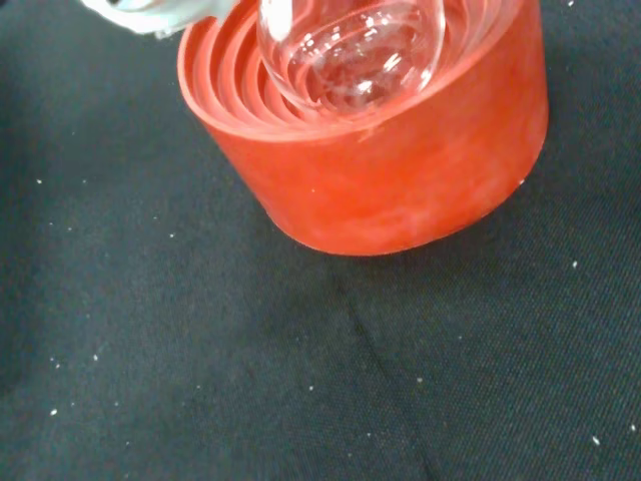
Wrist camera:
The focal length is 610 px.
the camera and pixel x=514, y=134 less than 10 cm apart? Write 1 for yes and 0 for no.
0
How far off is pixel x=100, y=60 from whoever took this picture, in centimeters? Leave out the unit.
27.9
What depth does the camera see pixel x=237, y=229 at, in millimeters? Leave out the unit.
192
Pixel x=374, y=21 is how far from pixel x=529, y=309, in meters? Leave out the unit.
0.081
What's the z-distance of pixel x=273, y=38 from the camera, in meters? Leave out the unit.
0.158
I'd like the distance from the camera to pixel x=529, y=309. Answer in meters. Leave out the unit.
0.146
